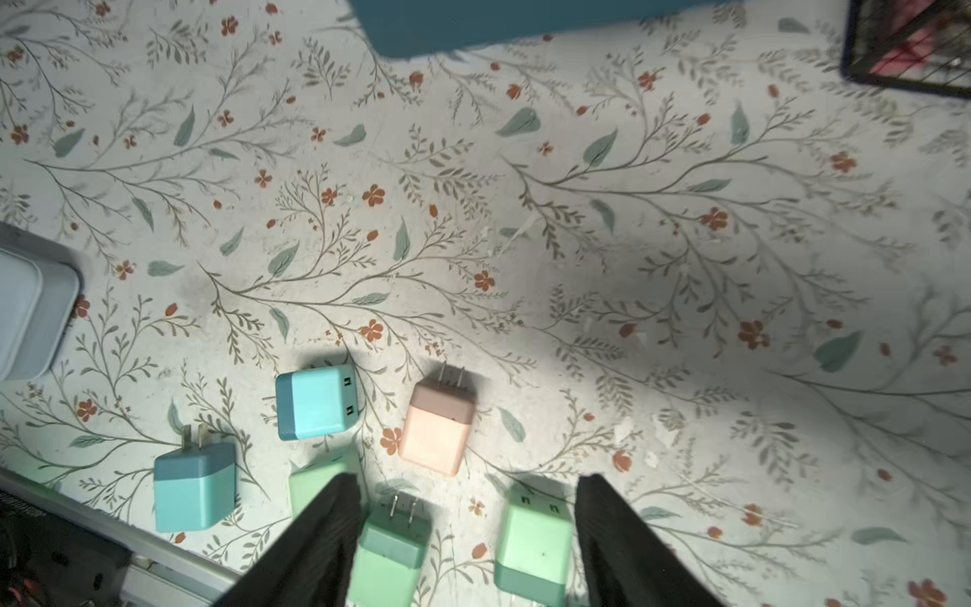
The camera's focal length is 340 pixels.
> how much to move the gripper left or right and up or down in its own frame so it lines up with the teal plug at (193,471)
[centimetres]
left by 18.4, down by 10.5
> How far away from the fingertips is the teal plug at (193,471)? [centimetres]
23.0
